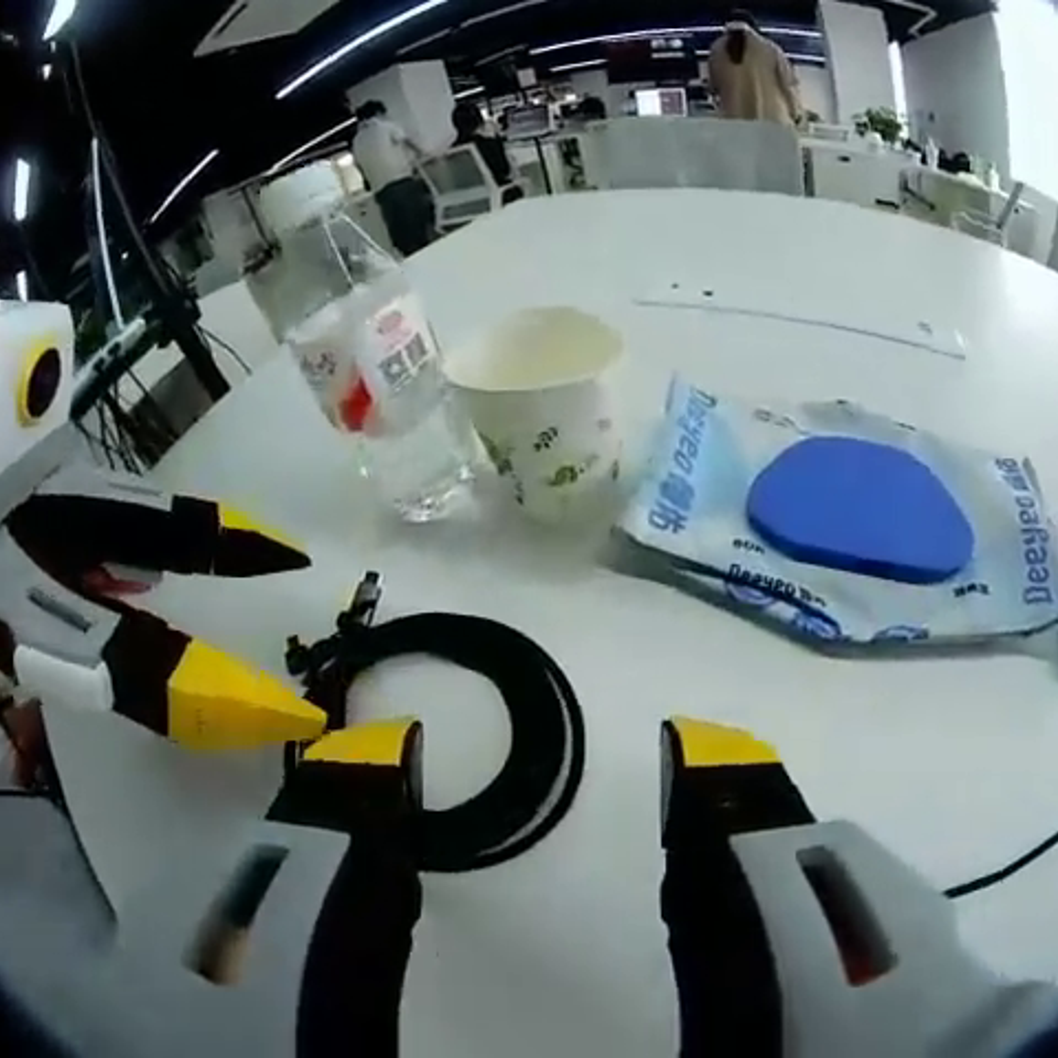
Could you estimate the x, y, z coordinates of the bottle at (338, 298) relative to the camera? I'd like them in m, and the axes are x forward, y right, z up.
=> [0.151, -0.072, 0.080]
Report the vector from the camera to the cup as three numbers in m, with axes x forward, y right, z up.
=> [0.156, 0.009, 0.036]
